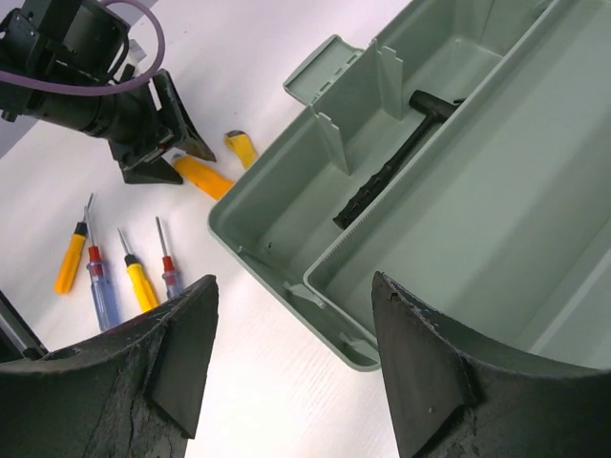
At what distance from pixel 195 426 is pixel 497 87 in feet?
1.081

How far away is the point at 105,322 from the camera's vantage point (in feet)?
1.478

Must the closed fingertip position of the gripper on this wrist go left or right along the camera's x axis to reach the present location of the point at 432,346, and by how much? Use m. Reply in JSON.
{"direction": "right", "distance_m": 0.032}

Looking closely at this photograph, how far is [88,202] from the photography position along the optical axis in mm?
537

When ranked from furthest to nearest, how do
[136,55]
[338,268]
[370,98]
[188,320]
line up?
[136,55] → [370,98] → [338,268] → [188,320]

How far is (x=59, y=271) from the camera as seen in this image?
19.42 inches

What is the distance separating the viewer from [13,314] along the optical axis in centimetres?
50.4

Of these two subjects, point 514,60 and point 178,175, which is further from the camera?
point 178,175

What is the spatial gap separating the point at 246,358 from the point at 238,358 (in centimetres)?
1.0

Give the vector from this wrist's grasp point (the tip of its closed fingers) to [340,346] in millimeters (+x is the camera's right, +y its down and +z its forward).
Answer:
(31, 71, 147)

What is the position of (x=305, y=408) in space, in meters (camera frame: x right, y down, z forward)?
(0.001, 0.184, 0.387)

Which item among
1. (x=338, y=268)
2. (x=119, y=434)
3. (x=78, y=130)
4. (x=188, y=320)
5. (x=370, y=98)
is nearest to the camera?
(x=119, y=434)

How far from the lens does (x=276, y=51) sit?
0.569 meters

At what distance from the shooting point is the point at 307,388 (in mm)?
394

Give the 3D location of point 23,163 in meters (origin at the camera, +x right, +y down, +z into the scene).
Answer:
(-0.455, -0.111, 0.596)

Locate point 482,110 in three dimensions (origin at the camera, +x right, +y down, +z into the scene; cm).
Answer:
(14.8, -10.2, 30.9)

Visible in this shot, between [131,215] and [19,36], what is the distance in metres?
0.249

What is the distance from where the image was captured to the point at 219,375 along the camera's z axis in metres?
0.417

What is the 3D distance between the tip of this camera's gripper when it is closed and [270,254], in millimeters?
303

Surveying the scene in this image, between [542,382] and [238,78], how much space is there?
59.1cm

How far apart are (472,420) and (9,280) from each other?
2.104ft

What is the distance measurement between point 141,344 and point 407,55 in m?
0.464

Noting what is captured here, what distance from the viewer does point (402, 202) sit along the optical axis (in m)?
0.304

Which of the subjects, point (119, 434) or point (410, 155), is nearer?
point (119, 434)

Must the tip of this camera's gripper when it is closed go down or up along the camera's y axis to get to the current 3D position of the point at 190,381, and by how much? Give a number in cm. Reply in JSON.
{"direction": "down", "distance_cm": 2.4}

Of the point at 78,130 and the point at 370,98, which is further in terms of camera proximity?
the point at 370,98

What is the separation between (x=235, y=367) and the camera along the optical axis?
1.366 feet
